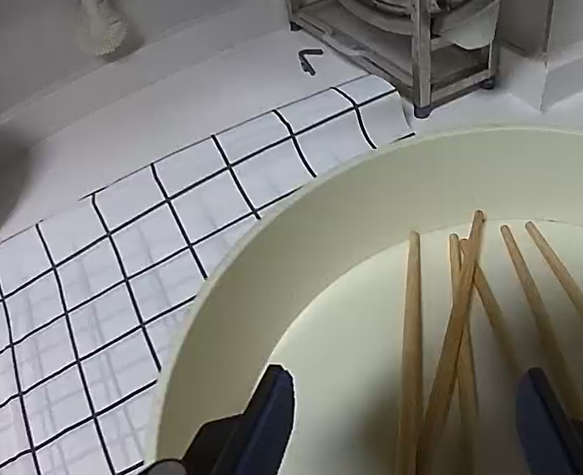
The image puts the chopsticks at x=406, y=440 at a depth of 19.5cm.
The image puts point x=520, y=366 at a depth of 20.5cm.
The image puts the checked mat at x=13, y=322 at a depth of 31.3cm.
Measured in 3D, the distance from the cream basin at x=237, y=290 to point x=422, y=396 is 9.0cm.
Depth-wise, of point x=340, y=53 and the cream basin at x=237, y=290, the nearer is the cream basin at x=237, y=290.
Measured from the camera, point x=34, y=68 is 42.8cm away.
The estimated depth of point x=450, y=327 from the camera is 22.4cm.
